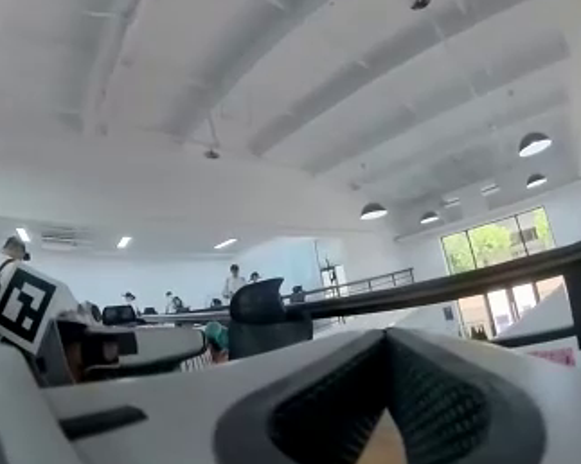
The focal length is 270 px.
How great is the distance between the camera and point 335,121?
14.165 feet

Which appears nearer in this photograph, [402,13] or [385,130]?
[402,13]

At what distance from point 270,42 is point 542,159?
5.668 meters

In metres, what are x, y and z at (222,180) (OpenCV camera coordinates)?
(-1.264, -0.906, 5.107)

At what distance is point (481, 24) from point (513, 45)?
817 mm

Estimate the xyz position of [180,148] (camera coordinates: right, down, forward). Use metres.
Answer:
(-1.839, -1.300, 4.467)

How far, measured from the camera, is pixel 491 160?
451.0 centimetres

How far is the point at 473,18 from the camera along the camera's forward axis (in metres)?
2.053

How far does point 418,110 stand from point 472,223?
292.1cm

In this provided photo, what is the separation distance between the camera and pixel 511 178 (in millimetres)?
4447

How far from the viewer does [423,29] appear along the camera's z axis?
2440 millimetres

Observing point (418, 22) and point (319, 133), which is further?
point (319, 133)

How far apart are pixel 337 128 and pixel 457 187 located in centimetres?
316.1

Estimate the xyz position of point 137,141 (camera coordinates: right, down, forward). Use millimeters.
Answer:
(-2360, -1267, 4010)

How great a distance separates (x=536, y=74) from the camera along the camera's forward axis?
100.74 inches

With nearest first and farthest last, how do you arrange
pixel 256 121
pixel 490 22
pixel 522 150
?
1. pixel 490 22
2. pixel 522 150
3. pixel 256 121

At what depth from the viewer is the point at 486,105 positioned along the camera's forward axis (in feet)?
11.485

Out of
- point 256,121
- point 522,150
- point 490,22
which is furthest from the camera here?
point 256,121

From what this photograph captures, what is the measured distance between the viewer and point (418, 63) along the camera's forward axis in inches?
115.60

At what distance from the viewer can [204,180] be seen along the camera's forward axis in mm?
4976

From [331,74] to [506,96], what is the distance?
3051 mm

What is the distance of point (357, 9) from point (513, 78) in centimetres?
271.2

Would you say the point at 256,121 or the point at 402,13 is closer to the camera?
the point at 402,13
